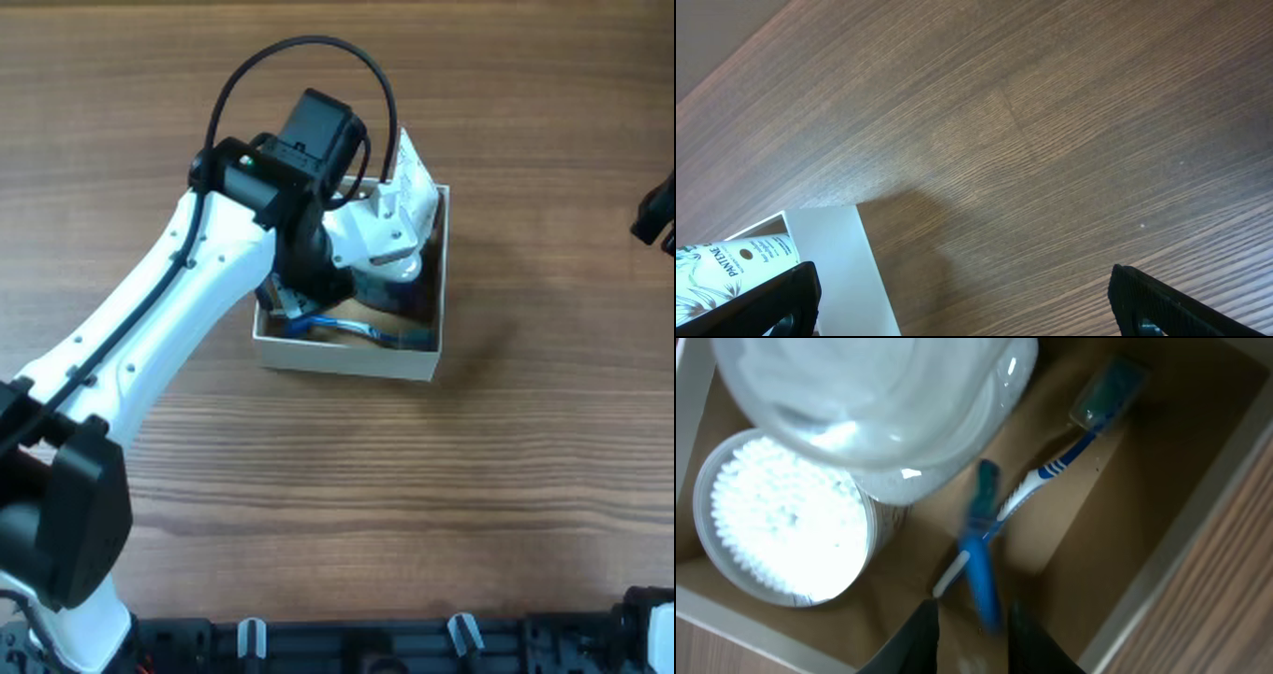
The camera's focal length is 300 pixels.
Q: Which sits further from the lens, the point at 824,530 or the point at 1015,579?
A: The point at 1015,579.
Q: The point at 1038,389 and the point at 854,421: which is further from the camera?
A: The point at 1038,389.
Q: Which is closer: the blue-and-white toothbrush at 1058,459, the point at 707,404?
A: The point at 707,404.
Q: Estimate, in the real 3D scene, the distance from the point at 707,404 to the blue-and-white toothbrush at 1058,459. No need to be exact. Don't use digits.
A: One hundred seventy-two millimetres.
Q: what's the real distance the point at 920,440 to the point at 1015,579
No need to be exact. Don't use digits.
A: One hundred sixty-two millimetres.
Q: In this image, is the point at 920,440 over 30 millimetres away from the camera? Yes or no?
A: Yes.
